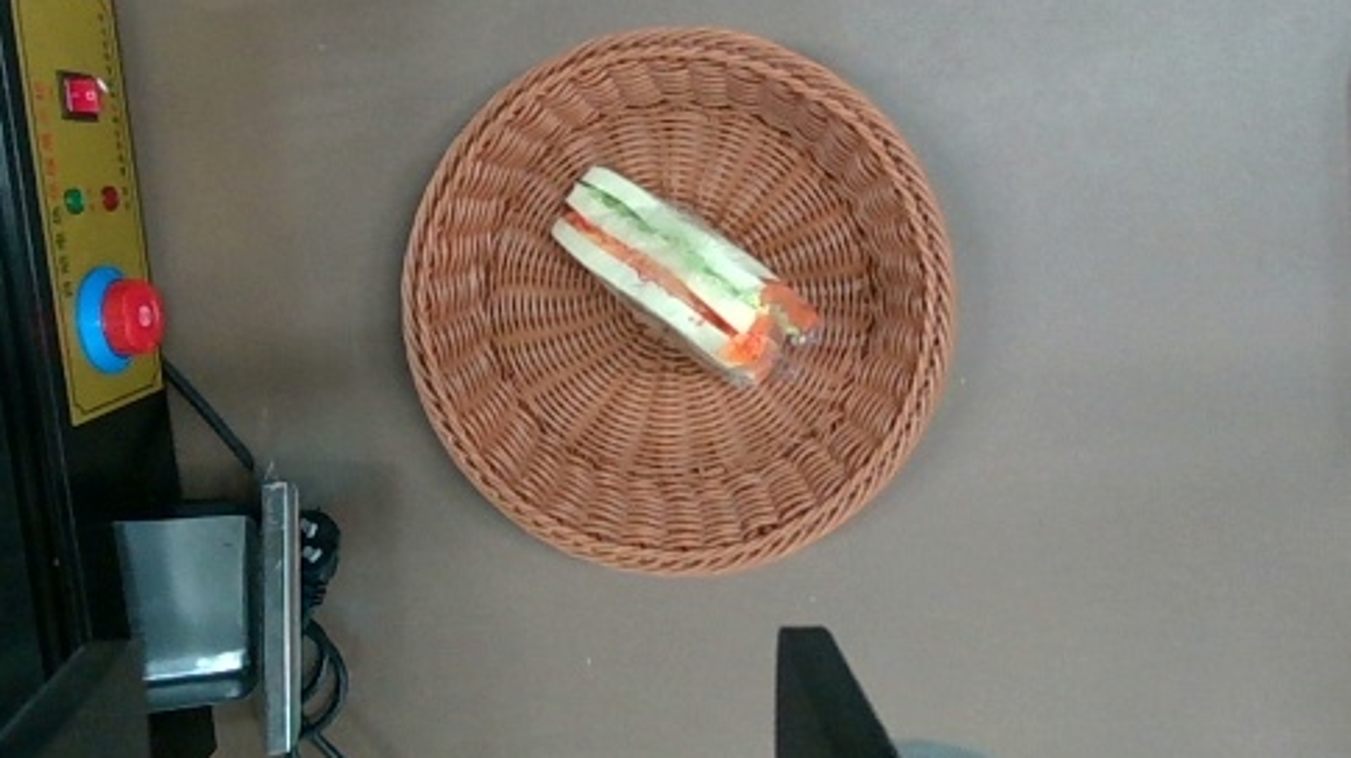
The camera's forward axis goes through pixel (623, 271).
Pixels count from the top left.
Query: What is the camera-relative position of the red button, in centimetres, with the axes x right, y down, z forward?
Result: [-25.9, 2.6, 57.1]
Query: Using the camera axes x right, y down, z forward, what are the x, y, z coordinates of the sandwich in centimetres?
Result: [3.0, 0.3, 51.8]
